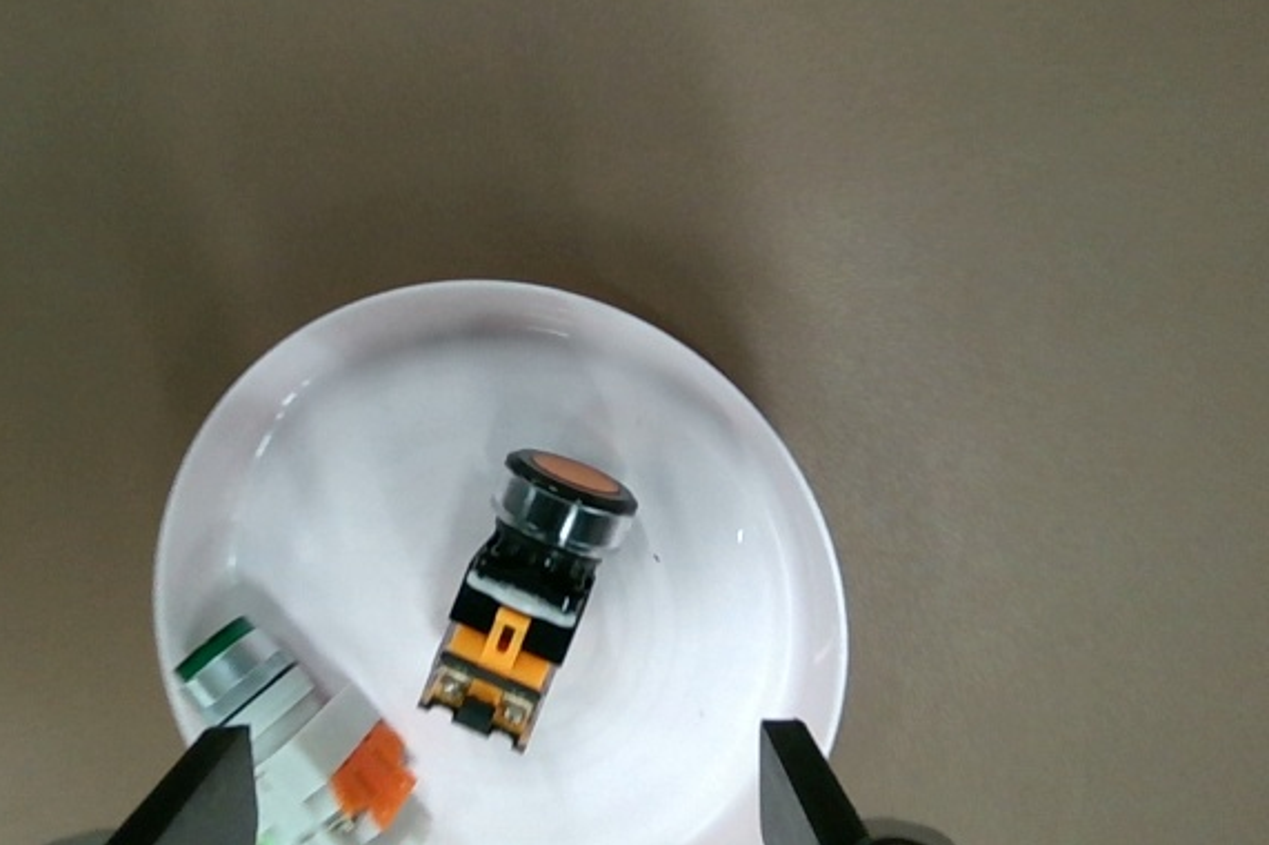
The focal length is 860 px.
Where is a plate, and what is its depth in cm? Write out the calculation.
Position in the image: (781, 488)
Edges: (154, 617), (845, 617)
Size in the image = 845 - 154 = 691 px
Physical size ≈ 18.3 cm
Distance = focal length · physical size / size in the image = 860 · 18.3 / 691 = 22.8 cm
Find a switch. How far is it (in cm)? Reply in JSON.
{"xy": [532, 603], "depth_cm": 19.8}
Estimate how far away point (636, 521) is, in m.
0.229
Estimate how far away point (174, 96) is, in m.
0.237
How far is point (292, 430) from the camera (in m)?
0.238
